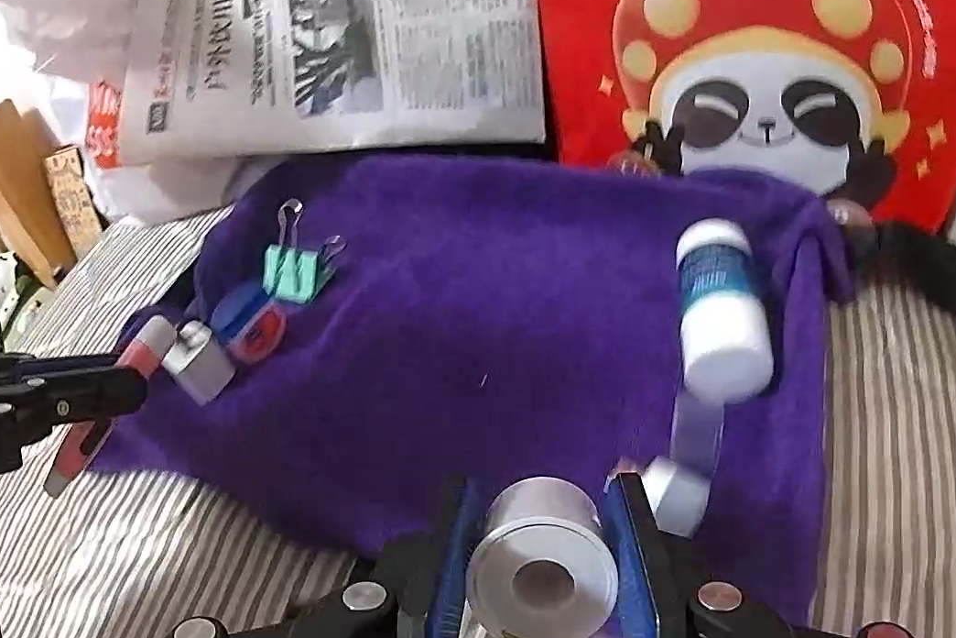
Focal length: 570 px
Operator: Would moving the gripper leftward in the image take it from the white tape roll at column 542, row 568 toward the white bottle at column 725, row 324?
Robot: no
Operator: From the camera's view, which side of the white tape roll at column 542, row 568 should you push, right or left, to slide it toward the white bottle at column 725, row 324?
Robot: left
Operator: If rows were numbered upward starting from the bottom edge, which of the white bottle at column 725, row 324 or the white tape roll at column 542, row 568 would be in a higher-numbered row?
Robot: the white bottle
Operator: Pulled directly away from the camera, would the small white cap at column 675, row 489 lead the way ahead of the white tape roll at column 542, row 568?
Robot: yes
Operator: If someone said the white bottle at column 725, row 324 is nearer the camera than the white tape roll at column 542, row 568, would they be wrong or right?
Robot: wrong
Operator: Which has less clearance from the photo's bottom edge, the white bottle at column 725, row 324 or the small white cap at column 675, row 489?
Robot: the small white cap
